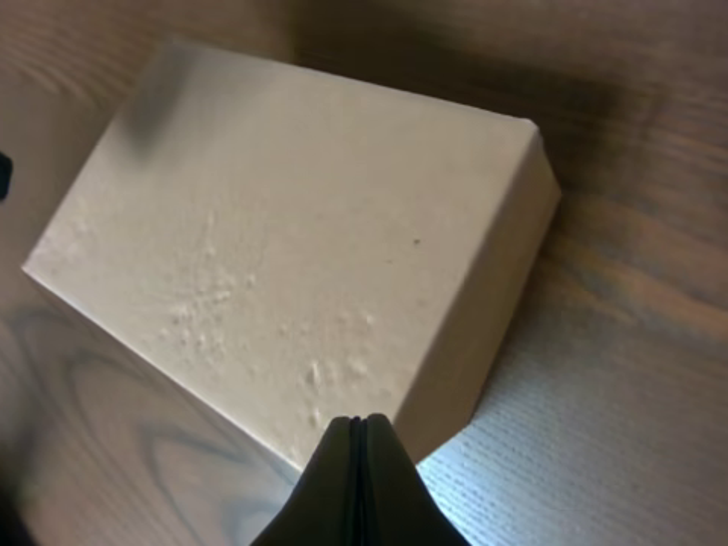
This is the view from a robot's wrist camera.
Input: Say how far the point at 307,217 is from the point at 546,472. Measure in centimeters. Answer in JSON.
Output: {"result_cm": 17.4}
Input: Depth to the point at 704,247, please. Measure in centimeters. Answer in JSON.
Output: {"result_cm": 22.1}
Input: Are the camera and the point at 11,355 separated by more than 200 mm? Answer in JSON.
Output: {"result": true}
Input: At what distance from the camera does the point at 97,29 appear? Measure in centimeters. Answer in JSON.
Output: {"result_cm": 43.3}
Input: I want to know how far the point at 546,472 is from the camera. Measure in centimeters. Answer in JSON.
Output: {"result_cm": 24.4}
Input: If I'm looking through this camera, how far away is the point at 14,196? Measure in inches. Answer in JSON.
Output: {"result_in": 18.8}
